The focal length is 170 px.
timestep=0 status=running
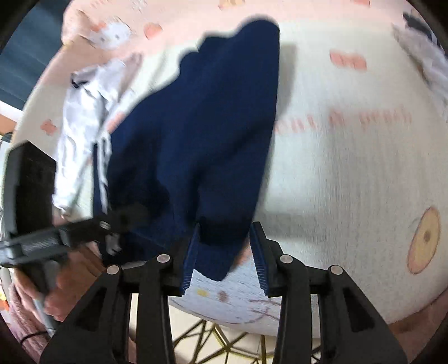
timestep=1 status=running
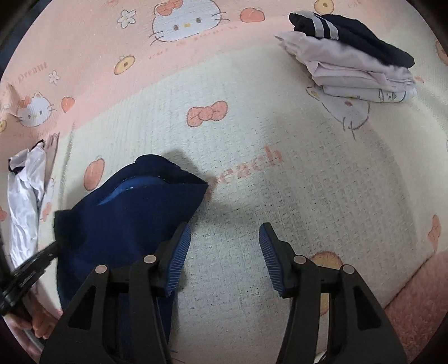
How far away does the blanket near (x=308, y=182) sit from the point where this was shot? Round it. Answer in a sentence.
The blanket near (x=308, y=182) has a depth from the camera of 0.14 m.

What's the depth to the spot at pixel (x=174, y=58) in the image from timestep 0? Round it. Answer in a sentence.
In camera coordinates, the spot at pixel (x=174, y=58) in the image from timestep 0 has a depth of 0.24 m.

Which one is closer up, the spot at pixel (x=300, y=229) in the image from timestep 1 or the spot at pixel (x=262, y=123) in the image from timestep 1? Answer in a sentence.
Looking at the spot at pixel (x=300, y=229) in the image from timestep 1 and the spot at pixel (x=262, y=123) in the image from timestep 1, the camera sits closer to the spot at pixel (x=300, y=229) in the image from timestep 1.

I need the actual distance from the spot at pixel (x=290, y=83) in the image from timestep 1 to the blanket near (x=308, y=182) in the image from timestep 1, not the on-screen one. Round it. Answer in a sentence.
Going straight from the spot at pixel (x=290, y=83) in the image from timestep 1 to the blanket near (x=308, y=182) in the image from timestep 1 covers 0.14 m.

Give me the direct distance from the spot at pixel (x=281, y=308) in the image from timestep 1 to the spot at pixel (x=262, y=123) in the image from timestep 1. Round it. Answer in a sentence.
Between the spot at pixel (x=281, y=308) in the image from timestep 1 and the spot at pixel (x=262, y=123) in the image from timestep 1, the distance is 0.18 m.

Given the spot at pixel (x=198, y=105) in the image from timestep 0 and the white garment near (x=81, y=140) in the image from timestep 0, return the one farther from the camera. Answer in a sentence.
Comparing how far the spot at pixel (x=198, y=105) in the image from timestep 0 and the white garment near (x=81, y=140) in the image from timestep 0 are from the camera, the farther is the white garment near (x=81, y=140) in the image from timestep 0.

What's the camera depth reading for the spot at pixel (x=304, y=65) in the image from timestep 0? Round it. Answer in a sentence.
The distance between the camera and the spot at pixel (x=304, y=65) in the image from timestep 0 comes out to 0.14 m.

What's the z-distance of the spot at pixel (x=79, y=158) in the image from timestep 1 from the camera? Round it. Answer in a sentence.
The spot at pixel (x=79, y=158) in the image from timestep 1 appears at a camera distance of 0.23 m.

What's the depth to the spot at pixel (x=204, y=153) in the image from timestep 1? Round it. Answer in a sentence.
From the lens, the spot at pixel (x=204, y=153) in the image from timestep 1 is about 0.17 m away.

